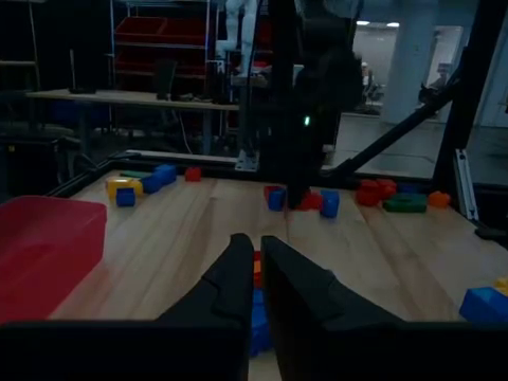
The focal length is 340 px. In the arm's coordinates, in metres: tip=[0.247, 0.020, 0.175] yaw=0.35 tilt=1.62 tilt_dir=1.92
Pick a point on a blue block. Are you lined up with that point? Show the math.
Blue block: pixel (488, 307)
Going straight down, the gripper lands: below the image
Error right in the image ≈ 0.259 m
Error up in the image ≈ 0.192 m
Image right, in the arm's axes = (cos(yaw), sin(yaw)) = (cos(0.35), sin(0.35)) = (0.939, 0.343)
Image up, in the arm's axes = (-sin(yaw), cos(yaw)) = (-0.343, 0.939)
Move = error right × image right + error up × image up = 0.259 × (0.939, 0.343) + 0.192 × (-0.343, 0.939) = (0.177, 0.269) m
Target = tip + move = (0.247, 0.020) + (0.177, 0.269) = (0.424, 0.289) m
Distance to move = √(0.177² + 0.269²) = 0.322 m
Lined up (within 0.02 m)? 0.322 ≥ 0.02, so no
